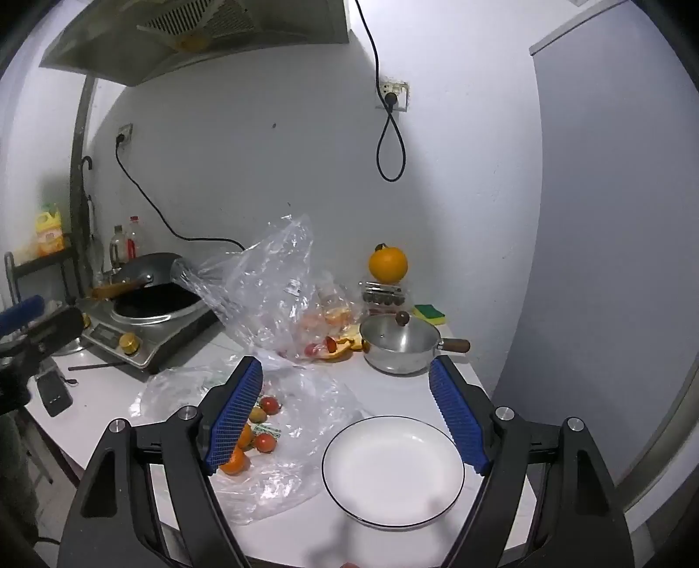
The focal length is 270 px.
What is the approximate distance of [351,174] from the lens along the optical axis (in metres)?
0.693

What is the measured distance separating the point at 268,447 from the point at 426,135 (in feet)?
2.592

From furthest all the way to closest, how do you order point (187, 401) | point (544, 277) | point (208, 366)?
1. point (544, 277)
2. point (208, 366)
3. point (187, 401)

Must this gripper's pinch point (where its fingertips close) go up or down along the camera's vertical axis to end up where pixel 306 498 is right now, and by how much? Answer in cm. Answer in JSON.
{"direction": "down", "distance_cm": 21.6}

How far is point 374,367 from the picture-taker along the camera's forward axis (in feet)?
1.726

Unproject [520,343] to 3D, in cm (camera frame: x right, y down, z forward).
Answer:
(43.5, 14.4, 55.3)

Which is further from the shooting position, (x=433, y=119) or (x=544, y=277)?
(x=433, y=119)

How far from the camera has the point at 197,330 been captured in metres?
0.555

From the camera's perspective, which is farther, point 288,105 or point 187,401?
point 288,105

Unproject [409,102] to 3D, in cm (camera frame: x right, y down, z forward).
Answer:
(17.9, -51.5, 61.4)

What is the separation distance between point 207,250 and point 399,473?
2.629ft

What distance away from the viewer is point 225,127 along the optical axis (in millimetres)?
663

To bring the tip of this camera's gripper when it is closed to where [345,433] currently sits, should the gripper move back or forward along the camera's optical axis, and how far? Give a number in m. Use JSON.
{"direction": "forward", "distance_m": 0.195}

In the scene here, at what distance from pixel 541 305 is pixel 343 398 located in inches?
18.73

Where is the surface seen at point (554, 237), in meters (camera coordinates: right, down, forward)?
(0.447, -0.102, 0.440)

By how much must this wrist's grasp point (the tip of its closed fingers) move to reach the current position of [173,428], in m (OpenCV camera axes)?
(-0.053, 0.007, -0.068)

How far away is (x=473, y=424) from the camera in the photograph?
7.0 cm

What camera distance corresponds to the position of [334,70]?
1.953 feet

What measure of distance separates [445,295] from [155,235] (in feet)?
3.298

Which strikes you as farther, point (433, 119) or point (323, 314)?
point (433, 119)

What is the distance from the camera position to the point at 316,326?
0.532 m

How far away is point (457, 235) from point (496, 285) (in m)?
0.215

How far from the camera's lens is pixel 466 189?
679 millimetres

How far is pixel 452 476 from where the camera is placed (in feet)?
0.839

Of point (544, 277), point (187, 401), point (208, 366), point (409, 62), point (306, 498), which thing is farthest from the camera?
point (409, 62)

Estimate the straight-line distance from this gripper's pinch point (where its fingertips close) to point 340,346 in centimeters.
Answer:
43.6

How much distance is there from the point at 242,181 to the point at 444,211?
0.594m
